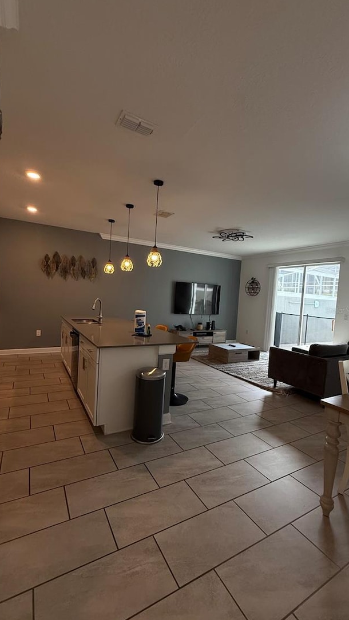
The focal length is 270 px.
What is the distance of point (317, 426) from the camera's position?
3024 millimetres

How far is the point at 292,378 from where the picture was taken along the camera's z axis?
3907mm

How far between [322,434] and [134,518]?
7.18 ft

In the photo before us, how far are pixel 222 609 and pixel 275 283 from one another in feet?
22.2

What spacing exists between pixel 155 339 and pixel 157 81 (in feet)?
6.98

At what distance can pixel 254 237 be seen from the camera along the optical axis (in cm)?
556

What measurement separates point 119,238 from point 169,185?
128 inches

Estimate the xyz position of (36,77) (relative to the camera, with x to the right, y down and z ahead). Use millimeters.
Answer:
(-854, -1441, 1679)

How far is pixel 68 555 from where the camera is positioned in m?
1.40

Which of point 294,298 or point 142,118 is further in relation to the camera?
point 294,298

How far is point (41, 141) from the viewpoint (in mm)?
2403

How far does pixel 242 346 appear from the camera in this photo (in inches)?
242

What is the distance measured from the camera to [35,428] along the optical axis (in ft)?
8.63

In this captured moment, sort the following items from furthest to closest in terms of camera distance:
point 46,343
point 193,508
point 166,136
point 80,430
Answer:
point 46,343, point 80,430, point 166,136, point 193,508

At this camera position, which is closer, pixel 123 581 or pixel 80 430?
pixel 123 581

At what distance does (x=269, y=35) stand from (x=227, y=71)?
0.27m

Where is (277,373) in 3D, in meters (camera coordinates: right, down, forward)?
(1.58, 0.98, 4.13)

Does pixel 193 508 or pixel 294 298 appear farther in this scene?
pixel 294 298

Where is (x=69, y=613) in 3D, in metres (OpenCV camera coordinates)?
(-0.44, 1.28, 1.14)

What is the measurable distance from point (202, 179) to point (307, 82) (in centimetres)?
150

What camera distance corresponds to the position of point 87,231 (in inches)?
231

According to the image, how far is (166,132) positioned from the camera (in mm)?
2162

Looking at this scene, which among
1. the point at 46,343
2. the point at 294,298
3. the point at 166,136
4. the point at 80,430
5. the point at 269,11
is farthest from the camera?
the point at 294,298
